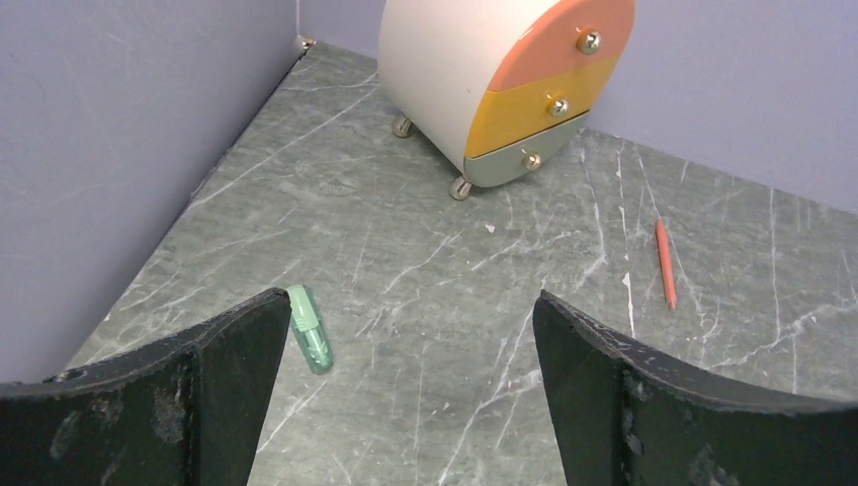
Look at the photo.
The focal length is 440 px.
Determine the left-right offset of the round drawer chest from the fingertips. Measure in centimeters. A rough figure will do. right by 6
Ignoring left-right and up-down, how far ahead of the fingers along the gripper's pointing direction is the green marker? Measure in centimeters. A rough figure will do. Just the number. 11
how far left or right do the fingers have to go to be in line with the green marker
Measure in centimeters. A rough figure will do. left by 10
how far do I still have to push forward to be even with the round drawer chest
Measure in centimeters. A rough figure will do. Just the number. 28
